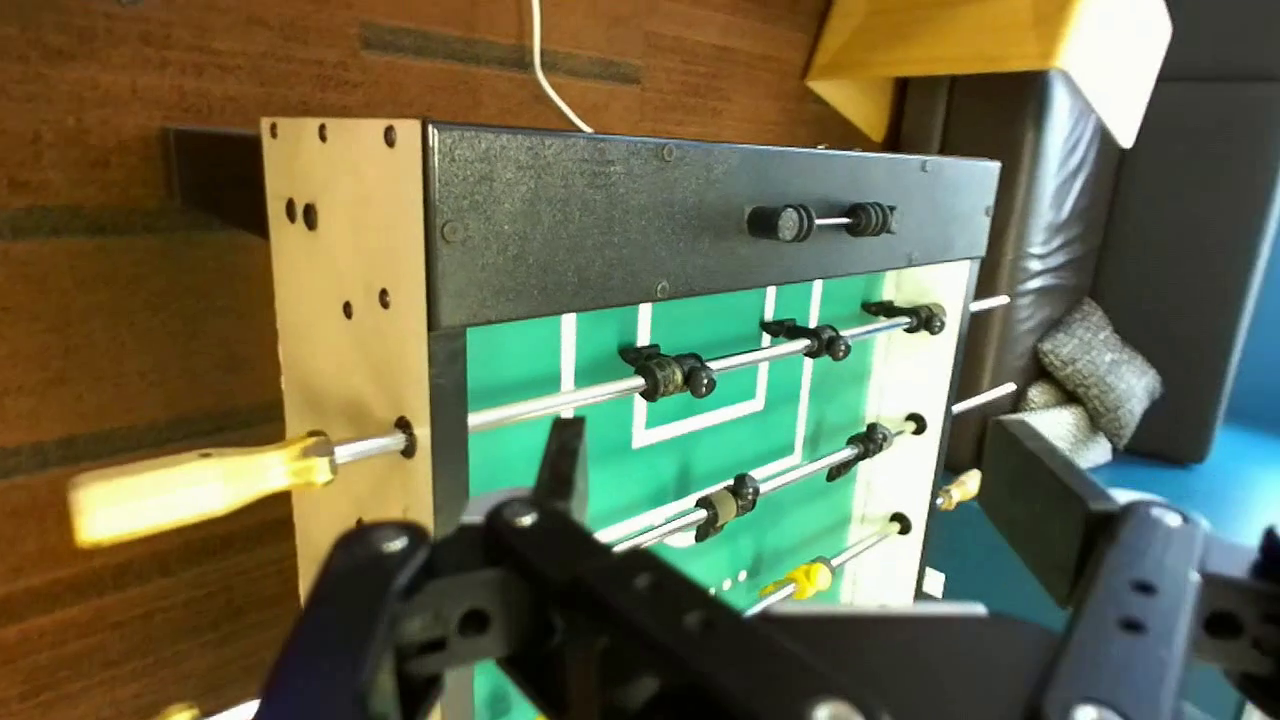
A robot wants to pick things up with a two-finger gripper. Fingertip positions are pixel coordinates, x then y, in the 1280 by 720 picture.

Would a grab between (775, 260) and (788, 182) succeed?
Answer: Yes

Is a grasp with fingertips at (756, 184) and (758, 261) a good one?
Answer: Yes

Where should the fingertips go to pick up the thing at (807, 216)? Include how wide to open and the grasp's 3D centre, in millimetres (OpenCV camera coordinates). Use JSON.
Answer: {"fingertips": [[770, 251], [776, 190]], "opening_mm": 50, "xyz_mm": [107, -118, 615]}

